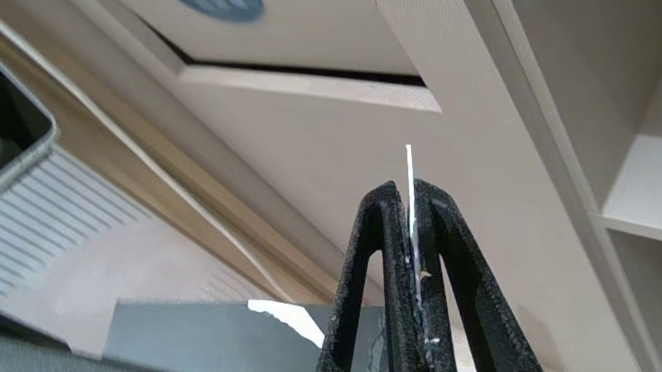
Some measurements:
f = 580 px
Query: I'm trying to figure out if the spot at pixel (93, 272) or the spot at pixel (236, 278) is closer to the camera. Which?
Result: the spot at pixel (93, 272)
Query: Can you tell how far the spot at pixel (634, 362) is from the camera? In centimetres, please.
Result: 52.4 centimeters
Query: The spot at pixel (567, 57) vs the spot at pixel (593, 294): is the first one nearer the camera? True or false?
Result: true
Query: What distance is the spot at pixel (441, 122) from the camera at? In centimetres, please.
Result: 33.7 centimeters
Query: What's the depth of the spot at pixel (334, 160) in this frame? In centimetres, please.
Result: 49.0 centimeters
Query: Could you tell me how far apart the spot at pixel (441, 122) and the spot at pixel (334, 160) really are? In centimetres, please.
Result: 16.5 centimeters
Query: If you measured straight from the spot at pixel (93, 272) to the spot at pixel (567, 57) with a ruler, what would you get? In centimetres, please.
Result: 55.5 centimeters
